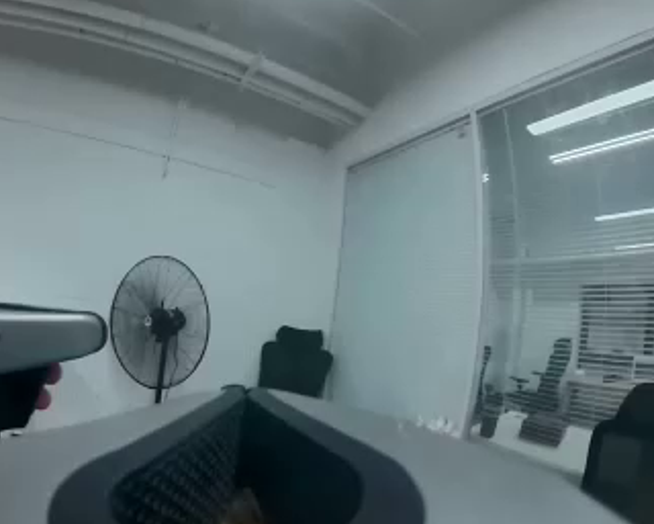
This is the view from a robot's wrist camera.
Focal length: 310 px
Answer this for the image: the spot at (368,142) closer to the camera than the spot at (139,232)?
No
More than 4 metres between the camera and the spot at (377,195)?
No
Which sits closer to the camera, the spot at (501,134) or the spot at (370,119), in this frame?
spot at (501,134)
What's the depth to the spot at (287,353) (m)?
2.28
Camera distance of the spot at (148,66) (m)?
1.83
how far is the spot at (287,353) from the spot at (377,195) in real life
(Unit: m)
1.32
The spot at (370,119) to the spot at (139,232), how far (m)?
1.88
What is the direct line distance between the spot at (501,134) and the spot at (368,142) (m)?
1.01
